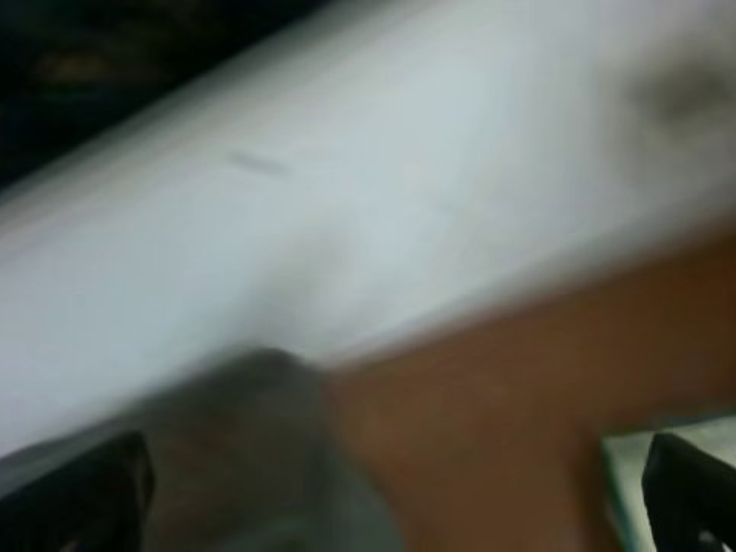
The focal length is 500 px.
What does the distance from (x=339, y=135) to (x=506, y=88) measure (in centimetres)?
16.2

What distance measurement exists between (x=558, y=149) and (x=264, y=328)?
41.5cm

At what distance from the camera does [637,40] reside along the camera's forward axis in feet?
1.422

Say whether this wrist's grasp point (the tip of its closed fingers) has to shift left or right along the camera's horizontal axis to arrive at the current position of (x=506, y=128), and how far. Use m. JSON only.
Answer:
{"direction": "right", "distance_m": 0.132}

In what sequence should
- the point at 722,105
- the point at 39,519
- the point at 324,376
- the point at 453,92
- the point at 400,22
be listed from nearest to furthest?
1. the point at 39,519
2. the point at 400,22
3. the point at 453,92
4. the point at 722,105
5. the point at 324,376

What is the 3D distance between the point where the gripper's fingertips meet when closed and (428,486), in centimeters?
51.1

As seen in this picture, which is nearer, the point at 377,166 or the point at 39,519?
the point at 39,519

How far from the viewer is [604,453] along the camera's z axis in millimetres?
501

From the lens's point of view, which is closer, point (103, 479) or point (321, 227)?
point (103, 479)

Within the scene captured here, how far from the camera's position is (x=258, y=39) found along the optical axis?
432mm

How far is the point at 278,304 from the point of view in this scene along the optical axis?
0.623 metres

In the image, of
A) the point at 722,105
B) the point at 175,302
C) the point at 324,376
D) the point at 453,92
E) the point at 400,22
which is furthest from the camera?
the point at 324,376

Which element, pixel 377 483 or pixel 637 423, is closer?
pixel 637 423

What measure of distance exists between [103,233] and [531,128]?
1.452 ft

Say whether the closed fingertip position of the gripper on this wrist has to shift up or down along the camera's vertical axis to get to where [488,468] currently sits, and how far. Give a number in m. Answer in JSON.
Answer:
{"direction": "down", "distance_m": 0.179}

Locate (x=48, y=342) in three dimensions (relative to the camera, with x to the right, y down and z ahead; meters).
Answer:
(-0.383, 0.080, 0.619)

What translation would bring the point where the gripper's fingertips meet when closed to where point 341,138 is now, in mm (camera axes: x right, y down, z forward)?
(-30, -164, 378)

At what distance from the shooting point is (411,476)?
57.4 centimetres

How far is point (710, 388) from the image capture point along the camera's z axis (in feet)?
1.624

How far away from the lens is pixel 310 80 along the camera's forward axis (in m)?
0.433

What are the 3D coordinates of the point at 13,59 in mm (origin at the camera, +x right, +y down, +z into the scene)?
(-299, -184, 436)

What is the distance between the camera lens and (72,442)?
43.9 centimetres

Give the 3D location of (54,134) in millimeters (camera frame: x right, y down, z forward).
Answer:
(-290, -132, 477)

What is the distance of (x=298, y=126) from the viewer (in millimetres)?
459

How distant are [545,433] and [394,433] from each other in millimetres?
182

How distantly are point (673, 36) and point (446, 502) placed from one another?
1.693ft

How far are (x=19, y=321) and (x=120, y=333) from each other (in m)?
0.104
